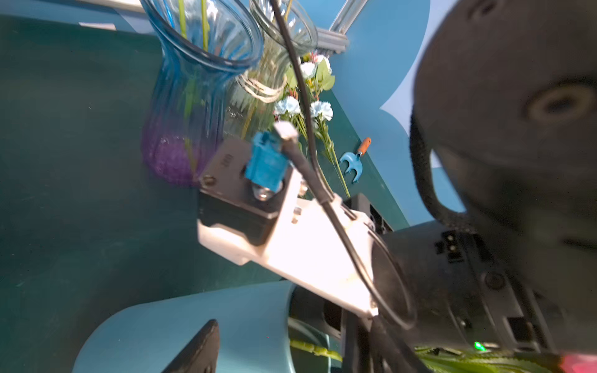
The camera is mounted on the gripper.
Estimate how much forward motion is left before the fingertips come level with the vase at (x=183, y=130). In cm, please. Tell me briefly.
About 18.8cm along the axis.
How far is the vase at (x=183, y=130) laterally from where the fingertips are (cm)? Tell me briefly.
12.9cm to the left or so.
Up or down relative to the camera picture to get the arm pointing at the vase at (x=183, y=130)? Tell me briefly.
It's up.
